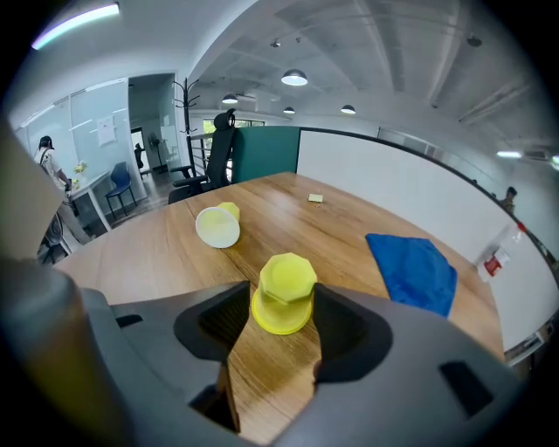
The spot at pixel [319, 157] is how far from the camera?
19.9 inches
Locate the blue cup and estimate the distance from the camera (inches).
Blue cup not visible
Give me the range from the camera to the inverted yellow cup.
3.9 inches
